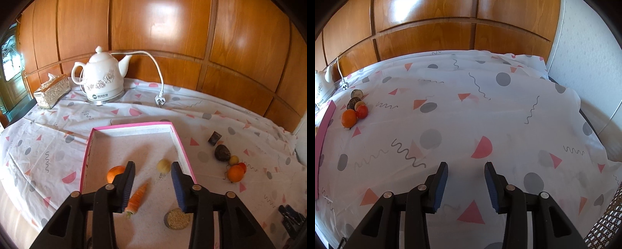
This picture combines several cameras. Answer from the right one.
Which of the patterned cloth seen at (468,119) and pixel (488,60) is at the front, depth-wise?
patterned cloth seen at (468,119)
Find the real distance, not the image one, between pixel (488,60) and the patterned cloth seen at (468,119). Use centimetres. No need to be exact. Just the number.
30
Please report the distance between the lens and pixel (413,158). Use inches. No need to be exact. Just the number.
5
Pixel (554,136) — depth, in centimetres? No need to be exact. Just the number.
17
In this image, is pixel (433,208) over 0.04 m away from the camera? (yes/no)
yes
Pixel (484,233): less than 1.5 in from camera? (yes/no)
no
